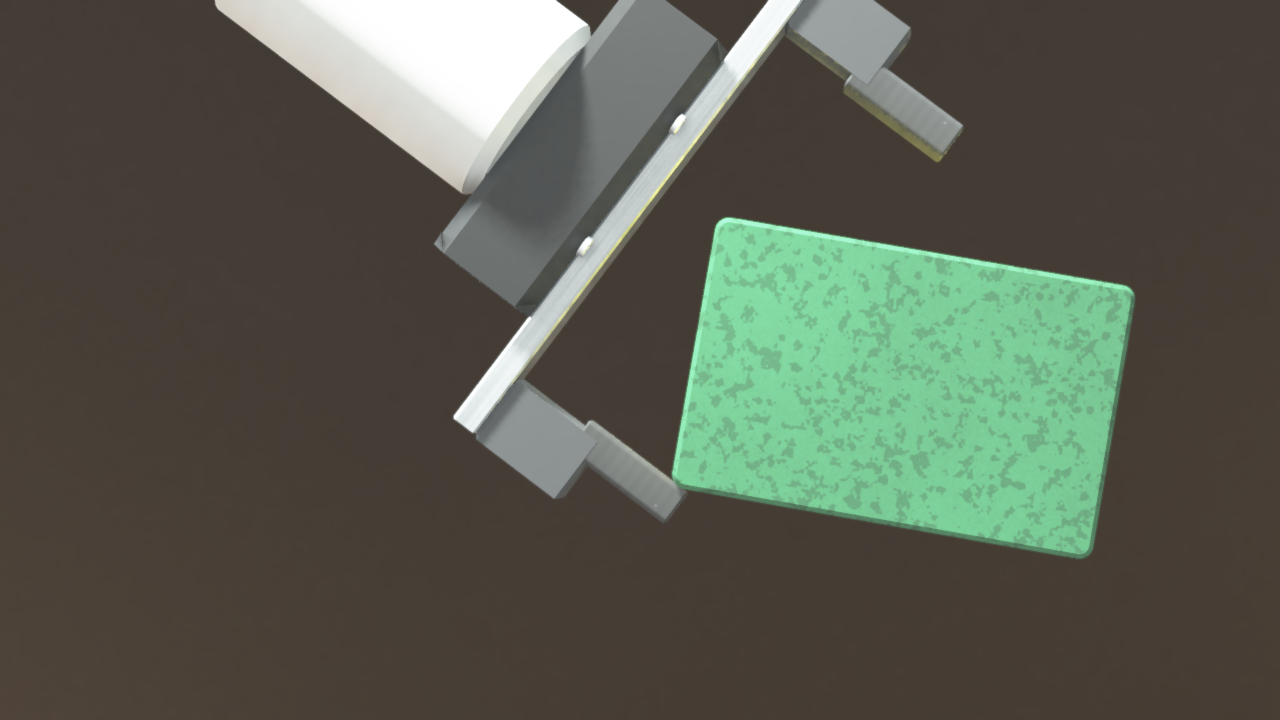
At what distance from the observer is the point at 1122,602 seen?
1337mm

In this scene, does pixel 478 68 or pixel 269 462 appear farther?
pixel 269 462

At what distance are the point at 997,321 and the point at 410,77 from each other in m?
0.138

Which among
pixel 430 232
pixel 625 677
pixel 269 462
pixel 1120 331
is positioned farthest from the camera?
pixel 625 677

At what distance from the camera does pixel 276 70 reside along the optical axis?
2.388 ft

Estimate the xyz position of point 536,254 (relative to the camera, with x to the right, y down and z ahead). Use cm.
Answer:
(-2.3, -2.3, 59.7)

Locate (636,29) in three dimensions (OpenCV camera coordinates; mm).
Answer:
(-1, -73, 598)

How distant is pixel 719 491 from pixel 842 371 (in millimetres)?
37

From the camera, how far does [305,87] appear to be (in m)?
0.739

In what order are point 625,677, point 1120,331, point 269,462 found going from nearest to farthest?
point 1120,331 < point 269,462 < point 625,677

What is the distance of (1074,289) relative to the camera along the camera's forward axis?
1.927 feet

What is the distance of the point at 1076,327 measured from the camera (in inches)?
23.11

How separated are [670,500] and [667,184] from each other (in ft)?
0.233

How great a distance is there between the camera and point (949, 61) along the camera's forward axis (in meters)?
0.825

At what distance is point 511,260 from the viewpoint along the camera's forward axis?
0.597 metres

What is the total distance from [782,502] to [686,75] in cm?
9.6

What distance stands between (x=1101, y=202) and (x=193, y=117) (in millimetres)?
347

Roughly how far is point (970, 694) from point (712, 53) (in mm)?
849

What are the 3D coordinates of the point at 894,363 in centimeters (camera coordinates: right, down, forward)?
(5.5, 0.1, 58.8)

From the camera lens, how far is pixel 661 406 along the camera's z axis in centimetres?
98.4

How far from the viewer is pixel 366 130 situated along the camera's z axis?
76.7cm

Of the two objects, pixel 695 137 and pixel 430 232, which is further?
pixel 430 232
